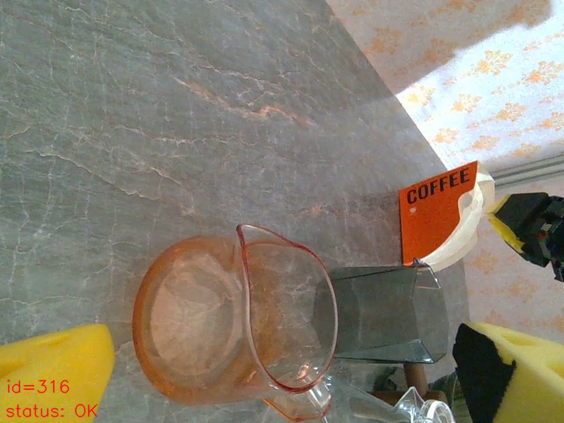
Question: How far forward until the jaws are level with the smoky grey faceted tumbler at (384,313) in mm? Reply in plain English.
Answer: About 152 millimeters, forward only.

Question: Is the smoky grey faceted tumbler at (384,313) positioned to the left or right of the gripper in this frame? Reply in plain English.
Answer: Right, as far as I can tell.

